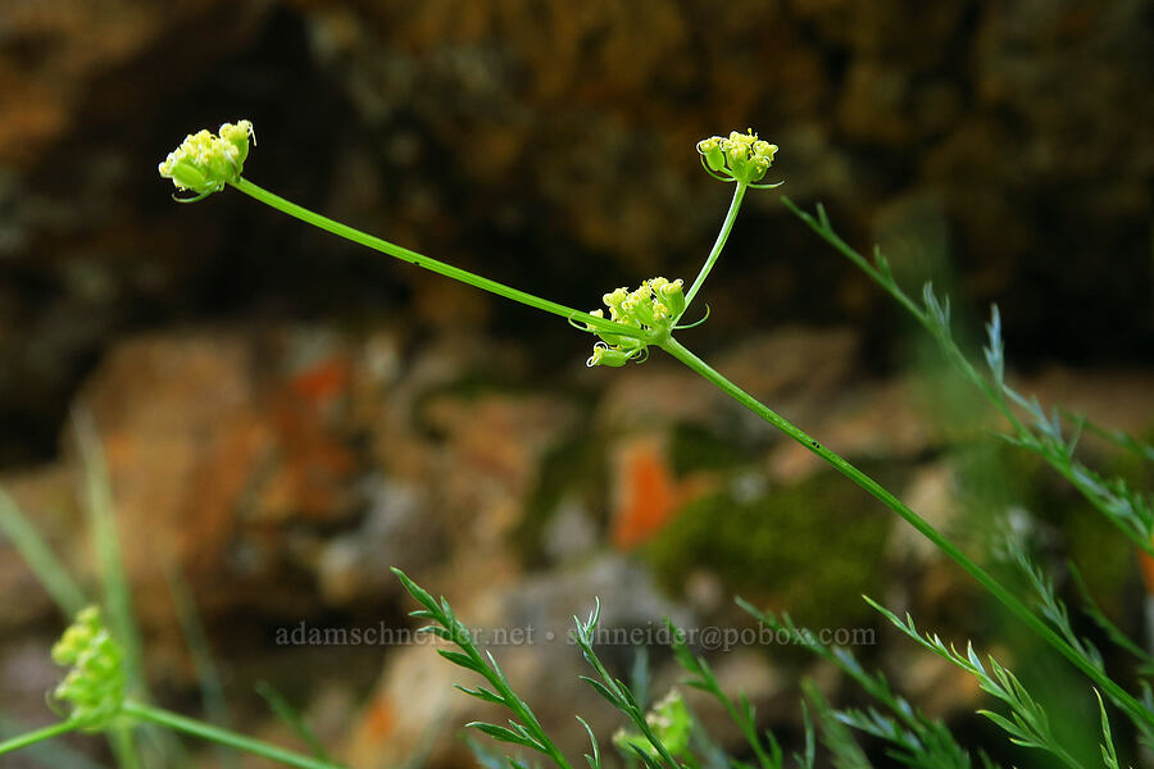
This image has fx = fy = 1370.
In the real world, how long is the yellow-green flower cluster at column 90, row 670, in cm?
1.6 centimeters

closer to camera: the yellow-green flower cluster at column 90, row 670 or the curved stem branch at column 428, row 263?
the curved stem branch

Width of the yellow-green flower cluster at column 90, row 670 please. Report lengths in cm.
0.8 centimeters

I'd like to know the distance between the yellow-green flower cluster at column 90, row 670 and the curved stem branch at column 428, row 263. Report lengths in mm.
87 millimeters

